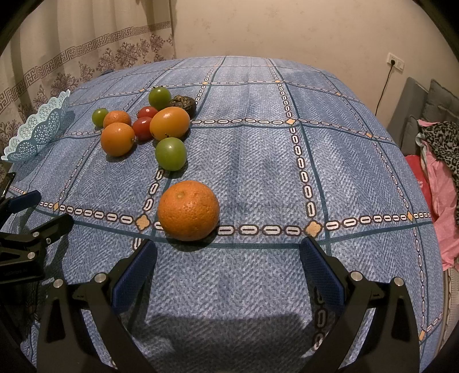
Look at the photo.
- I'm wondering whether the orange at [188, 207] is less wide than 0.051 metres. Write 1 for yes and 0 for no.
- 1
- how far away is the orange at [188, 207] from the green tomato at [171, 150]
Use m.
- 0.062 metres
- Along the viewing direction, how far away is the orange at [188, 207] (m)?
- 0.096 metres
